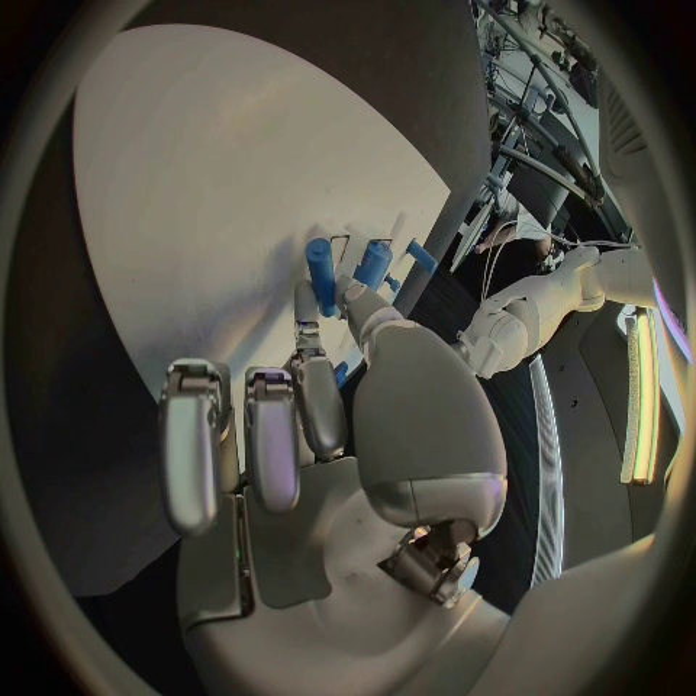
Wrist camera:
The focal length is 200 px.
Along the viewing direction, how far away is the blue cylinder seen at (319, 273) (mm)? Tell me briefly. Roughly 110 mm.
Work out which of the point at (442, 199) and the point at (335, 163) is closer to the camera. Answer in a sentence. The nearer one is the point at (335, 163).
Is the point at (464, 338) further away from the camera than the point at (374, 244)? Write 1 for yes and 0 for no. 1
